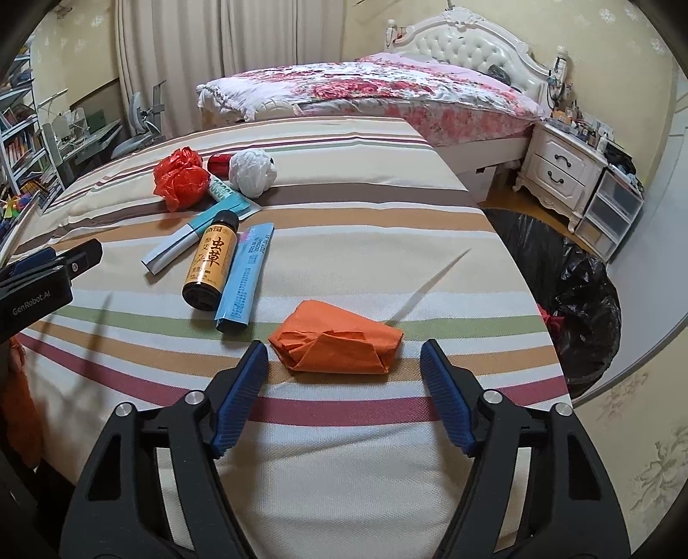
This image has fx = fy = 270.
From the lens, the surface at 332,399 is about 10.7 cm away.
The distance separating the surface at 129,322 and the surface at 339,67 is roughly 167.6 cm.
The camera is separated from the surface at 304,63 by 224.6 cm.
